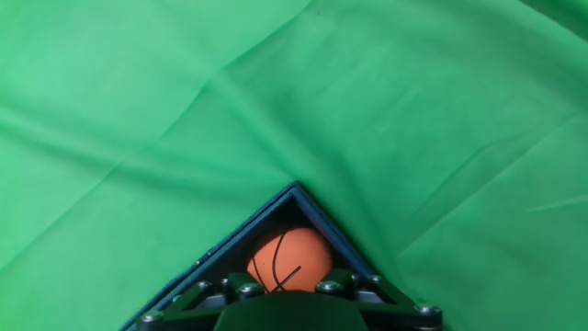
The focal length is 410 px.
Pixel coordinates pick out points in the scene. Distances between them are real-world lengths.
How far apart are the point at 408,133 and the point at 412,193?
43 millimetres

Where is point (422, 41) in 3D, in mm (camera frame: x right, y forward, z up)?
(90, 299, 86)

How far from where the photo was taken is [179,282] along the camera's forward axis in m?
0.303

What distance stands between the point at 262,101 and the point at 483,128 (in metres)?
0.159

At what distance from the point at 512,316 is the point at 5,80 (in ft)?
1.341

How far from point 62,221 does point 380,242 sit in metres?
0.235

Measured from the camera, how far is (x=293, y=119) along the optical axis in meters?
0.303

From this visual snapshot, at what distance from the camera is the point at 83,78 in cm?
31.0

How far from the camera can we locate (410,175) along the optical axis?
0.298m

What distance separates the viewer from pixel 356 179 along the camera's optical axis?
0.300 metres

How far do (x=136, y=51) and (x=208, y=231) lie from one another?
0.470 feet

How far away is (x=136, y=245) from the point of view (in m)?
0.308

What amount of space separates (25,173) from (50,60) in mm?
87

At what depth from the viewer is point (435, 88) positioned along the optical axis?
0.977 ft

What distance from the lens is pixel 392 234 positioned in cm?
29.8

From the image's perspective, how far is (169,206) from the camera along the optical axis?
0.307 m

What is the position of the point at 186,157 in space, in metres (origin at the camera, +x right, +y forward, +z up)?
(-0.082, 0.306, 0.003)

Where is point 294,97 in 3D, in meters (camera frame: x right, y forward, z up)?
(-0.002, 0.303, 0.047)
